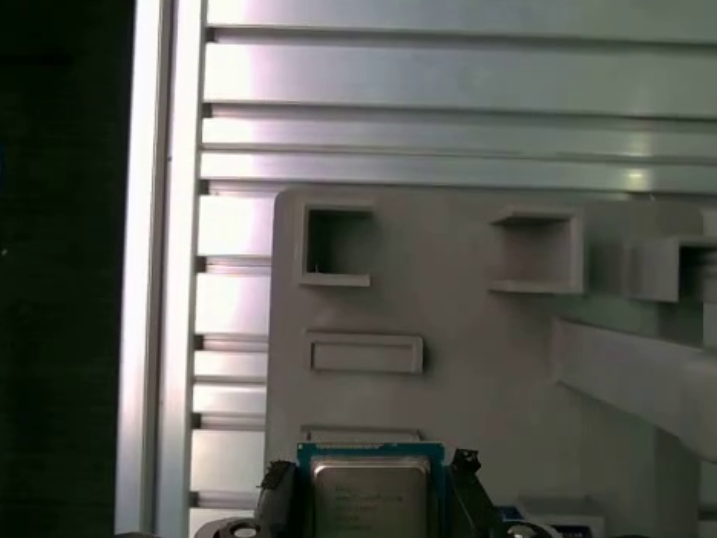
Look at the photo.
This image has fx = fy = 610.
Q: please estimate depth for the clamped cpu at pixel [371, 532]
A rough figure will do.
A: 151 millimeters
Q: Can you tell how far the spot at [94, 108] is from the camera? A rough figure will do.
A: 1149 millimeters
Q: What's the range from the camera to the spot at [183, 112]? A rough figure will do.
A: 308 millimeters
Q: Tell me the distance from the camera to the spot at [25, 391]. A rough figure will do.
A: 1140 millimeters
